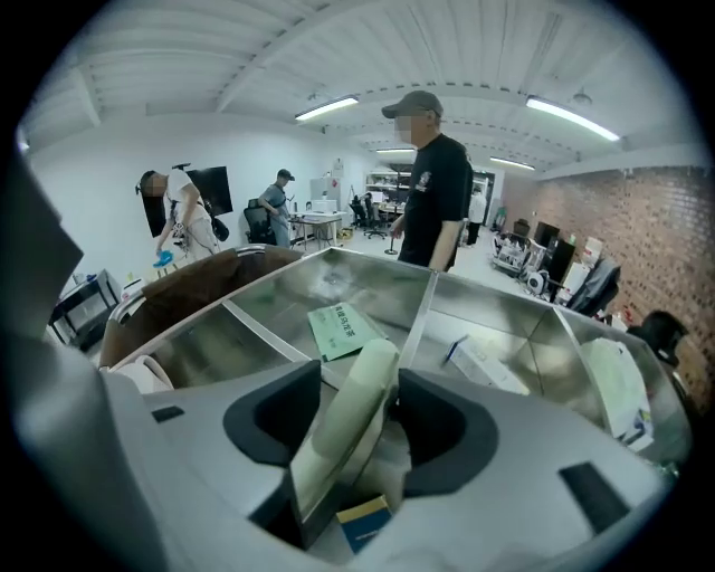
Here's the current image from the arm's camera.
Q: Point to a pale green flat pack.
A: (x=350, y=416)
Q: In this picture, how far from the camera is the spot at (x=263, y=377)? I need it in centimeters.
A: roughly 6.2 cm
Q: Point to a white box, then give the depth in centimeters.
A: (x=482, y=364), 15.7 cm
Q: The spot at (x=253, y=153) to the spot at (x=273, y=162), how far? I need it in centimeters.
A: roughly 43.5 cm
